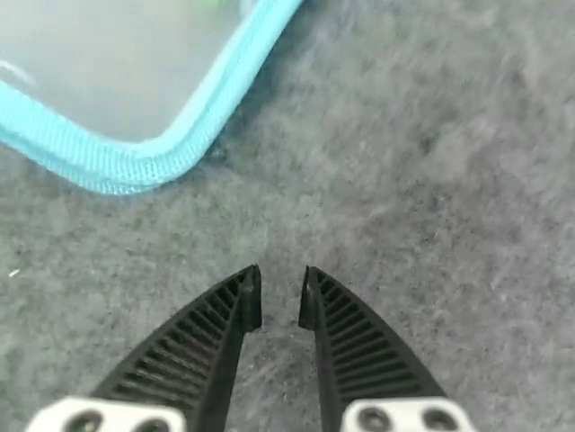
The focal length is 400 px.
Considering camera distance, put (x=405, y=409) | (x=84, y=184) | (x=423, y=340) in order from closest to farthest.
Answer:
(x=405, y=409) → (x=84, y=184) → (x=423, y=340)

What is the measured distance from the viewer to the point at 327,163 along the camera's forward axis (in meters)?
0.144

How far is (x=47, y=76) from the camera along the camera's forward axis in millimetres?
130

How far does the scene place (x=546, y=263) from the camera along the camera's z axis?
15.6cm

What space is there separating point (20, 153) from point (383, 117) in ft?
0.400

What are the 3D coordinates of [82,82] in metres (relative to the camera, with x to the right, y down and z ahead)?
(-0.069, -0.043, 0.132)

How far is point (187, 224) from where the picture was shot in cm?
13.4

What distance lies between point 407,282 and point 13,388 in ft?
0.430

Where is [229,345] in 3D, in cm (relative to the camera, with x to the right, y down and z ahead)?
(-1.7, 3.3, 10.3)

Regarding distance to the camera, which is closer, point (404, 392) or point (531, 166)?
point (404, 392)

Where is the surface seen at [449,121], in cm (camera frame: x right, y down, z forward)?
(5.8, -3.6, 15.4)

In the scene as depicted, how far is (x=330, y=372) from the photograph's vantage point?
0.291 ft

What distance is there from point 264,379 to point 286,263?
3.9 cm

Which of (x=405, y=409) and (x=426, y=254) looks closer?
(x=405, y=409)

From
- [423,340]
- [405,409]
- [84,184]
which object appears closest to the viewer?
[405,409]

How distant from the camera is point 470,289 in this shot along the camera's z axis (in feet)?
0.491

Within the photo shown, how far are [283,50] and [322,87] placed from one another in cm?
1.9

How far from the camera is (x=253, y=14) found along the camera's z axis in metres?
0.136

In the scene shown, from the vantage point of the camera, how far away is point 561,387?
0.153m

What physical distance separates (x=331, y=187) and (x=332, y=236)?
0.057ft

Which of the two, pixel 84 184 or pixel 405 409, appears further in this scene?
pixel 84 184

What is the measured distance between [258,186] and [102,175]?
1.89 inches

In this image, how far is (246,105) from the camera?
141 mm
